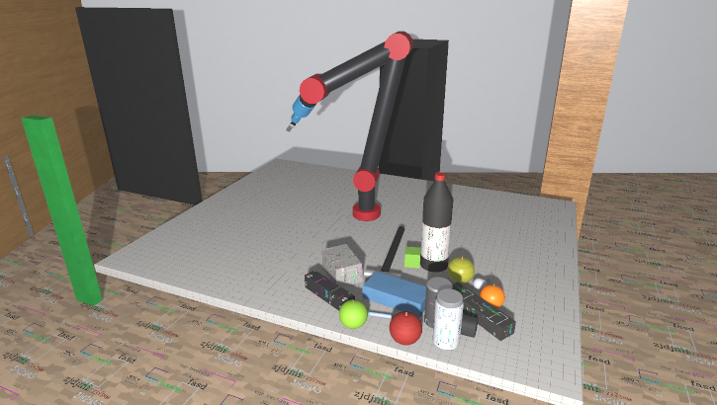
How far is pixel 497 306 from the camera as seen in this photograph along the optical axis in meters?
1.254

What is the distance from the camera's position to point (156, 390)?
1.896 m

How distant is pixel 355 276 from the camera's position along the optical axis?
1.378 meters

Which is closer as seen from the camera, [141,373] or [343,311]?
[343,311]

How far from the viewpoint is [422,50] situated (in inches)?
110.16

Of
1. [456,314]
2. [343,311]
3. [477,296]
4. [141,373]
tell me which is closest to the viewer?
[456,314]

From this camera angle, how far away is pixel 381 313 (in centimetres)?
124.7

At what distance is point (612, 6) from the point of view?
173.7cm

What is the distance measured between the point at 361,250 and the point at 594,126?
1.154m

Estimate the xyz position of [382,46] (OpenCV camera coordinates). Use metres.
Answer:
(0.078, -0.503, 1.482)

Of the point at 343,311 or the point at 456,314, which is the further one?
the point at 343,311

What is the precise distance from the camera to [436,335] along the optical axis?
113.0 cm

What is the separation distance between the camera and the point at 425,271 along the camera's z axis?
4.749 ft

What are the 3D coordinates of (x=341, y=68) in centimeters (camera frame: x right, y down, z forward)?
(-5.3, -43.2, 148.3)

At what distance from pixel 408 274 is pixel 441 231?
17.1cm

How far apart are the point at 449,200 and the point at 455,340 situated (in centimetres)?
41.3

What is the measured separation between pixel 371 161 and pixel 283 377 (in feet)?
3.252

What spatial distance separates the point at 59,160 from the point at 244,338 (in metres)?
1.160

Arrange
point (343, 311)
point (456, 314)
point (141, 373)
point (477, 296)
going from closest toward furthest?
1. point (456, 314)
2. point (343, 311)
3. point (477, 296)
4. point (141, 373)

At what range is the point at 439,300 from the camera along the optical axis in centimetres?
109.0

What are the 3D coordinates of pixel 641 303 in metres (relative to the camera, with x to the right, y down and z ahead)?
(1.453, 0.520, 2.374)

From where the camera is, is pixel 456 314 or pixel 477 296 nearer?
pixel 456 314

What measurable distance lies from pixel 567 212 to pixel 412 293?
88.4 cm
